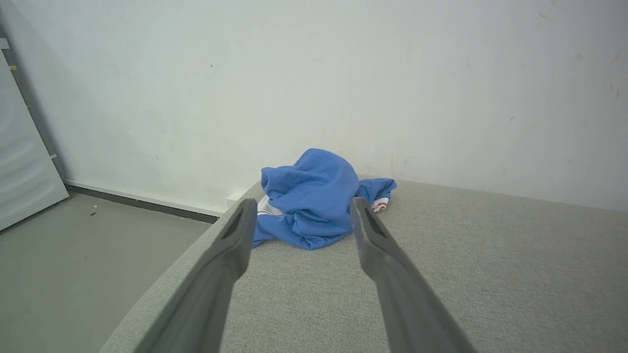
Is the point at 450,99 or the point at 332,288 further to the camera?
the point at 450,99

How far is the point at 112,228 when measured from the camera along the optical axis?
0.978m

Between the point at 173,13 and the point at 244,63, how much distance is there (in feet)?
0.766

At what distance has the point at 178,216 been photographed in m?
1.056

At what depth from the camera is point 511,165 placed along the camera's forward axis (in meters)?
0.569

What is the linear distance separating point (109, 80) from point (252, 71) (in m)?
0.550

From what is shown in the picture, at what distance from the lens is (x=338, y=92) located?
1.992 ft

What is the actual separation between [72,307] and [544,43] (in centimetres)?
133.0

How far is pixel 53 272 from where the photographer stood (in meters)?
0.763

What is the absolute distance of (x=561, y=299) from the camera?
24.0 cm

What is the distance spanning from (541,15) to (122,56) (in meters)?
1.079

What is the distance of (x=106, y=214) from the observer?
3.477 ft

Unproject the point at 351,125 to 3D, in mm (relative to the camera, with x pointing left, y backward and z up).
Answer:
(-97, -638, 166)

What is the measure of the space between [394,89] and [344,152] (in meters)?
0.203

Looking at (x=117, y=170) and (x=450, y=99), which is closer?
(x=450, y=99)

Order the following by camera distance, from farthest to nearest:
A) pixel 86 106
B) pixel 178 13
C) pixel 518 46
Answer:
pixel 86 106 → pixel 178 13 → pixel 518 46

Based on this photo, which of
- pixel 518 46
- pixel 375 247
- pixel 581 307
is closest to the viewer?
pixel 375 247

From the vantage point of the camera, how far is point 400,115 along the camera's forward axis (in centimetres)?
59.2

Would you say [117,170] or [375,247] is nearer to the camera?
[375,247]

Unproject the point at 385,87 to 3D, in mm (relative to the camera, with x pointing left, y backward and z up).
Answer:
(-169, -571, 239)

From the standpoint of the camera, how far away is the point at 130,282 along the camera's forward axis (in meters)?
0.752

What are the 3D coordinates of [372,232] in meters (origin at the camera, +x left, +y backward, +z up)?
(-0.020, -0.082, -0.015)

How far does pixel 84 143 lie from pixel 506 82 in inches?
57.53
